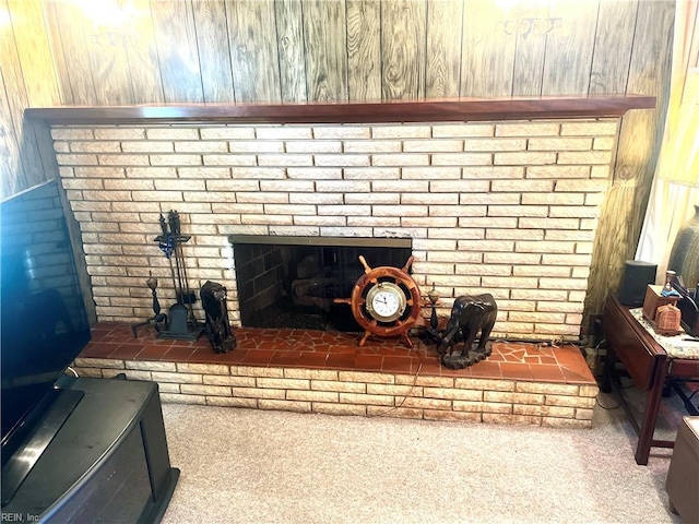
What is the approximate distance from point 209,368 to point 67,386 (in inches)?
28.1

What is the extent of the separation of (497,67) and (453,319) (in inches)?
45.4

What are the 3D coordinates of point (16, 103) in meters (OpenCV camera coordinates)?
(-1.53, -0.73, 2.42)

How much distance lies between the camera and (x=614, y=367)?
2676 millimetres

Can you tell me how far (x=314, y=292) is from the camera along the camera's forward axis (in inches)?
111

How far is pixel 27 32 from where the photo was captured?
2.42 metres

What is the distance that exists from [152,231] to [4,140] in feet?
2.48

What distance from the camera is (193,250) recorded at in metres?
2.77

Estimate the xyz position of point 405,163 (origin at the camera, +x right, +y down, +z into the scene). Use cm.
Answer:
(26, -46, 245)

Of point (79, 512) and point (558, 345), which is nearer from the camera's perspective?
point (79, 512)

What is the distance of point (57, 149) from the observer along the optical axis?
2.66 m

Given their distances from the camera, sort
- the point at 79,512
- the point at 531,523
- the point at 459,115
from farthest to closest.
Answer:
1. the point at 459,115
2. the point at 531,523
3. the point at 79,512

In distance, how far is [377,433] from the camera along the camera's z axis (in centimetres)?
243

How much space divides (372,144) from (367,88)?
27cm

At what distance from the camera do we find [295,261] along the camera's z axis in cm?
279

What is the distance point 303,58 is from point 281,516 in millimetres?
1963

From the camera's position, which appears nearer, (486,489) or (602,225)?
(486,489)

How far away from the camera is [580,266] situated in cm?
251

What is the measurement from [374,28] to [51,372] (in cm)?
192

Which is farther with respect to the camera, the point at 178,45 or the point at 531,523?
the point at 178,45

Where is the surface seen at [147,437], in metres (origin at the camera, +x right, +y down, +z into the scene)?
(-0.75, 0.65, 1.97)

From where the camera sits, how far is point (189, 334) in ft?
9.16

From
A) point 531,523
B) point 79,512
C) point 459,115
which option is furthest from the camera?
point 459,115
